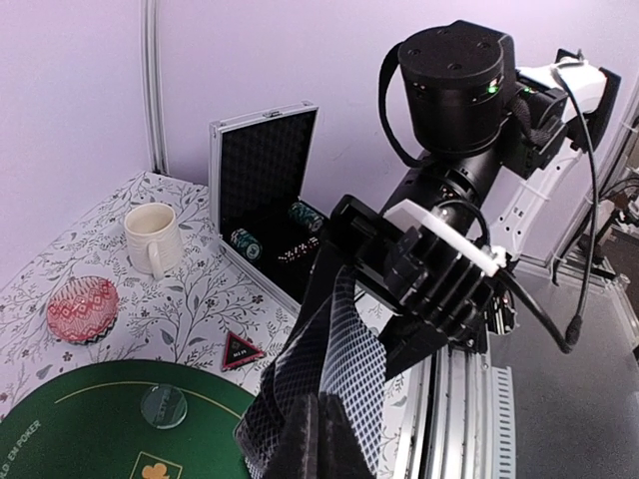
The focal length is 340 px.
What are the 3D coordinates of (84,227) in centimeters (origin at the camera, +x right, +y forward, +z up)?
(-48.3, 59.6, 1.7)

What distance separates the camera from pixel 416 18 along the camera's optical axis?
50.1 centimetres

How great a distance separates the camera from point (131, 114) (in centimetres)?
68.1

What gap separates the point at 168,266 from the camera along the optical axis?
0.54m

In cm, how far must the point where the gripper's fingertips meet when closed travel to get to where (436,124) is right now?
15.0

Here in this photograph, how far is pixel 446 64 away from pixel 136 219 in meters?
0.53

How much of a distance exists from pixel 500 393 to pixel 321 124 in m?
0.59

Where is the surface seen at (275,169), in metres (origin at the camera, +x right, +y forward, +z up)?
(-0.076, 0.610, 0.121)

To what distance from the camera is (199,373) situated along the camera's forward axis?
409 mm

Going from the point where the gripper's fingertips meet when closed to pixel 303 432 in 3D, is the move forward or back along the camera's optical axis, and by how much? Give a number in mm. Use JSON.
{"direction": "back", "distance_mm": 23}

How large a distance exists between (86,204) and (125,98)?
0.25 metres

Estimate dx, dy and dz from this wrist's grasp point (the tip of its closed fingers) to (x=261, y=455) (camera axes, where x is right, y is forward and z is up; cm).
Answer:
(-2.3, 2.3, -3.7)

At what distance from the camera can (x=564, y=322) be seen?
1.819 ft

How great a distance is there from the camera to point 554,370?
0.46m

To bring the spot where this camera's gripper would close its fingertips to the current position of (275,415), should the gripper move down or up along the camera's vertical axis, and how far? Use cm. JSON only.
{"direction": "down", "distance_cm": 1.8}

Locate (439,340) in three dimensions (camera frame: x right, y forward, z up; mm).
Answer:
(66, 169, -57)

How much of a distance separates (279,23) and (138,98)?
0.38 metres

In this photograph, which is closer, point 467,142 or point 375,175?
point 467,142

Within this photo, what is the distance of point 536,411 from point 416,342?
0.43m

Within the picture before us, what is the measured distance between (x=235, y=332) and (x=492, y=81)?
44.7 cm

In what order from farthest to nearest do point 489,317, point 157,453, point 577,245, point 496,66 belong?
point 577,245 > point 489,317 > point 157,453 > point 496,66

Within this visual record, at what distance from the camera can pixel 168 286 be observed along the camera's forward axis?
518 mm

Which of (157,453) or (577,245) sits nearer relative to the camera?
(157,453)

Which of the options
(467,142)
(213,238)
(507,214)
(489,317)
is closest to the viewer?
(467,142)

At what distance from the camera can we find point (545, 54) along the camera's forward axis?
465mm

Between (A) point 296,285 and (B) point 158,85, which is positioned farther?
(B) point 158,85

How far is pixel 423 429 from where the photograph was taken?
0.39 meters
